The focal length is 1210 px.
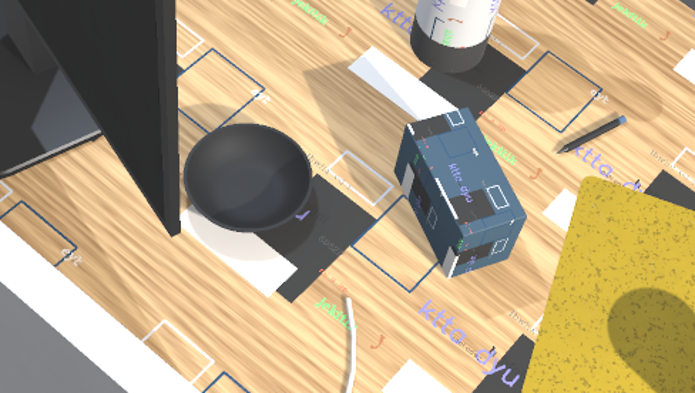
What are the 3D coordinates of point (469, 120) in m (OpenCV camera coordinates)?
(0.107, -0.067, 1.060)

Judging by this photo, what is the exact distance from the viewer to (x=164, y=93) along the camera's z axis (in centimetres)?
75.7

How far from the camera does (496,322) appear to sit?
1046mm

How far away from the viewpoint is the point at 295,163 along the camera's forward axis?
3.570ft

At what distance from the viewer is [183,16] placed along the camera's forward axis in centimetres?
118.5

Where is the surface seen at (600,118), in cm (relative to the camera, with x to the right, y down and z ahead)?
(24.8, -7.6, 117.5)

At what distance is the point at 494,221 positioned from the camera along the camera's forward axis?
100.9 cm

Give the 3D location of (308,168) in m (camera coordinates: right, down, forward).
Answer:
(-0.034, -0.025, 1.073)

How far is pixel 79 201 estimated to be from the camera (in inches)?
41.94

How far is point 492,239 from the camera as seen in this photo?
1028mm

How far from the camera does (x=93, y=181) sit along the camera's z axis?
107.7 centimetres

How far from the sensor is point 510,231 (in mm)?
1028
